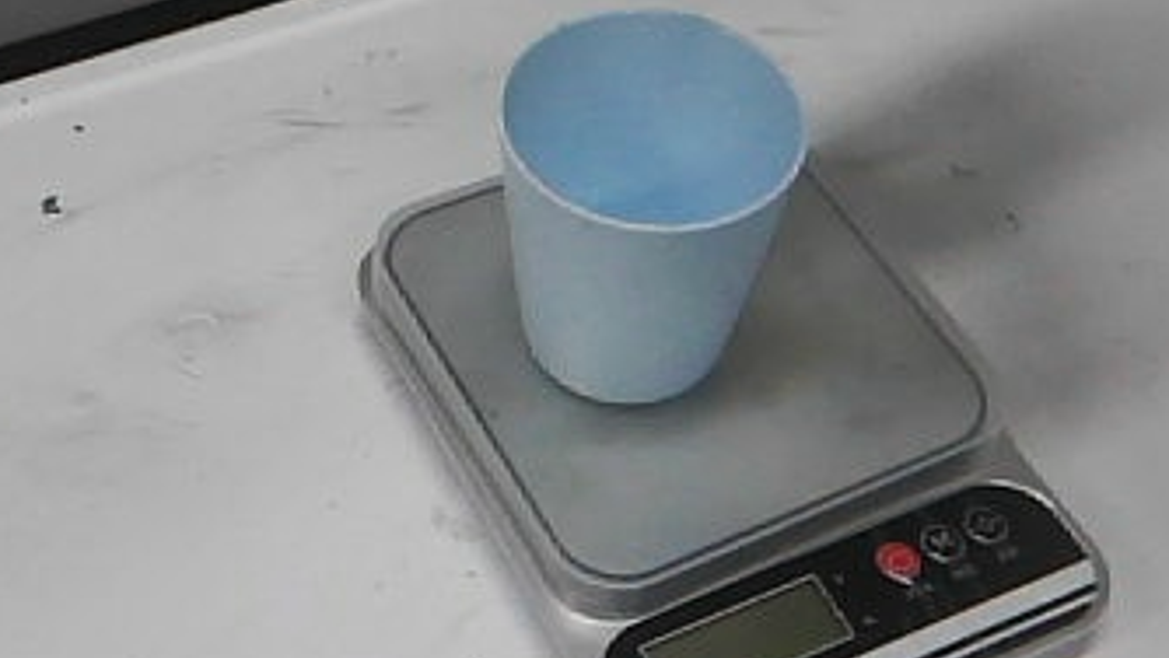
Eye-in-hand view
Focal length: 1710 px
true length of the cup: 10 centimetres
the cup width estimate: 7 centimetres
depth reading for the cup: 45 centimetres
